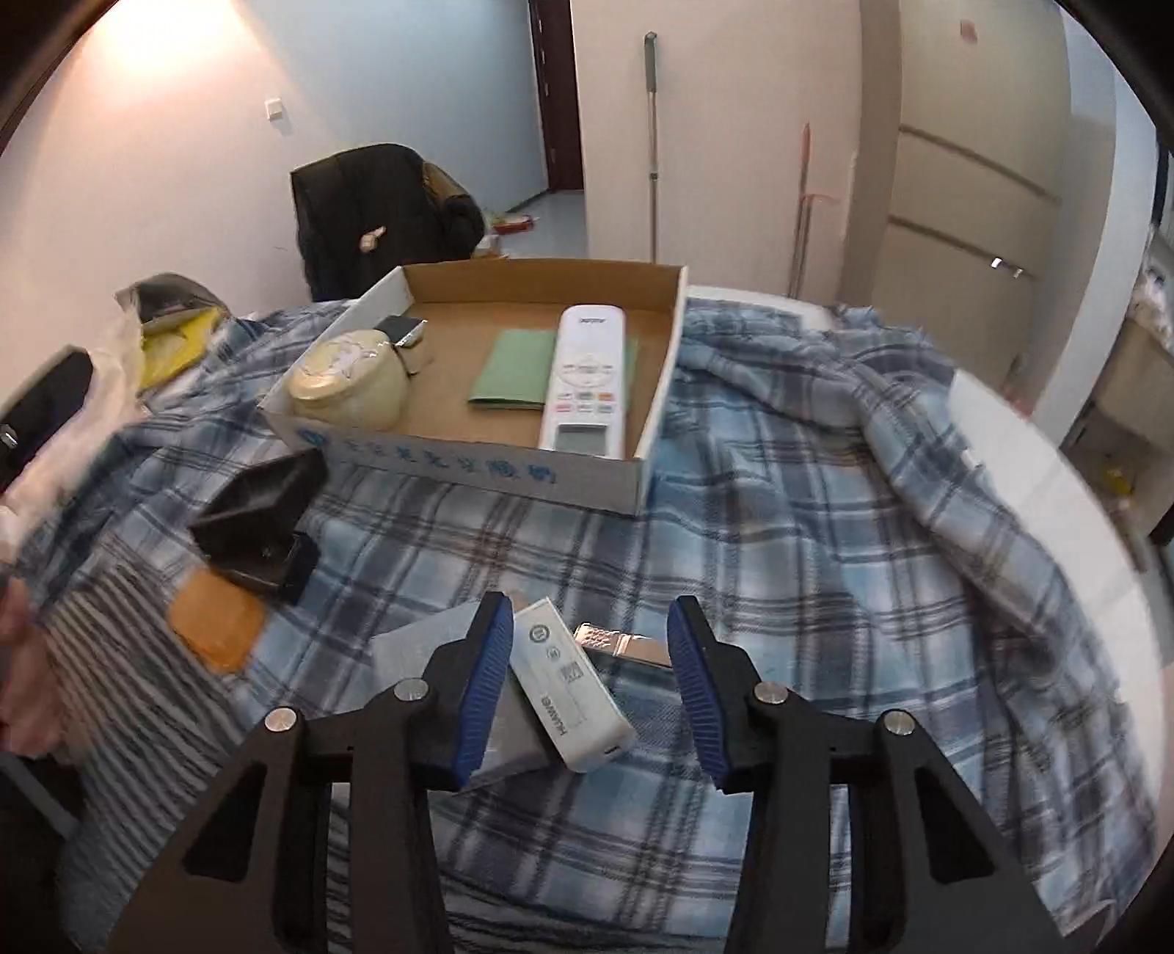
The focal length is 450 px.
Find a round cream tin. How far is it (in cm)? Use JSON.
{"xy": [345, 379], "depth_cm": 22.1}
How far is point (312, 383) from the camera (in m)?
0.22
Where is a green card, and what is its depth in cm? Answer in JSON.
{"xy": [514, 368], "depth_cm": 27.2}
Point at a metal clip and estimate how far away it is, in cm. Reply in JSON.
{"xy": [624, 646], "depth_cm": 16.4}
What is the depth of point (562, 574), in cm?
18.9
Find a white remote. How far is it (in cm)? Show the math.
Pixel: (591, 379)
Edge pixels: (550, 373), (626, 384)
Size in the image = √((626 - 550)² + (384 - 373)²) = 77 px
True size ≈ 4.2 cm
Depth = focal length · true size / size in the image = 450 · 4.2 / 77 = 24.5 cm
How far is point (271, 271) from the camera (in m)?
1.42
